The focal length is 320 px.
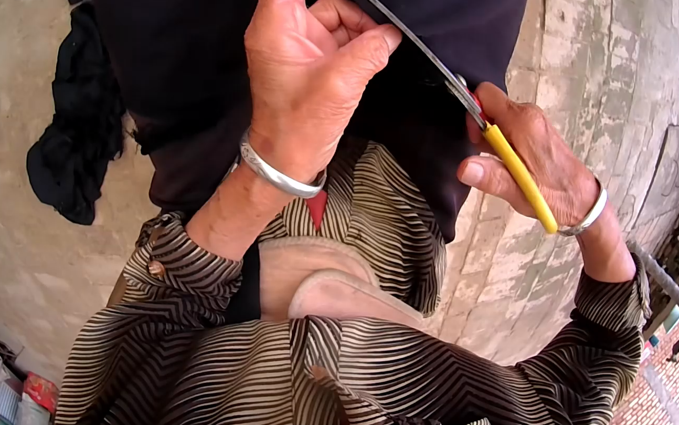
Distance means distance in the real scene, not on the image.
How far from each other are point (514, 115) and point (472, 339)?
154.0 cm

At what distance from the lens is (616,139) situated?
91.1cm

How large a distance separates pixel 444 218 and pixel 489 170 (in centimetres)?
18.5

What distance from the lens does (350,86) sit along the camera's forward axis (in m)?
0.15

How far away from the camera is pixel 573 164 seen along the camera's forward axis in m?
0.18

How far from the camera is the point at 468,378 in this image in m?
0.21

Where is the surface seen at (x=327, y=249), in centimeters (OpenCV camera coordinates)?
(-1.1, 3.3, 28.6)

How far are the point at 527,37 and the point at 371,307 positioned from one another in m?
0.81

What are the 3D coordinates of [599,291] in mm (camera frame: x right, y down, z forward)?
(241, 82, 223)

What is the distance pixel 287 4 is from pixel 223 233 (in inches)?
5.60

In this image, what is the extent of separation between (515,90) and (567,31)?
275mm

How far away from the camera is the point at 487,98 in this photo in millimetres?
204

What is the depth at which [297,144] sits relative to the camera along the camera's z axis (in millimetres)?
157

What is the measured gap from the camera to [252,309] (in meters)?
0.27

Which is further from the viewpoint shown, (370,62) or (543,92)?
(543,92)

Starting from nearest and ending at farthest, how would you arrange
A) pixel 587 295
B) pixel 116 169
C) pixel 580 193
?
pixel 580 193 → pixel 587 295 → pixel 116 169

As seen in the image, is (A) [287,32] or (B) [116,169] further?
(B) [116,169]

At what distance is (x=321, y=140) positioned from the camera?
0.522ft

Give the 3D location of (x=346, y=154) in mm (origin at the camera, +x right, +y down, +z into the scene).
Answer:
(8, -64, 353)

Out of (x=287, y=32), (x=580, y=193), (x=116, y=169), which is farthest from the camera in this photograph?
(x=116, y=169)

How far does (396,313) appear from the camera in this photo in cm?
31.3

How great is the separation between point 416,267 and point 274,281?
140mm

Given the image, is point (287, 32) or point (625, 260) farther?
point (625, 260)
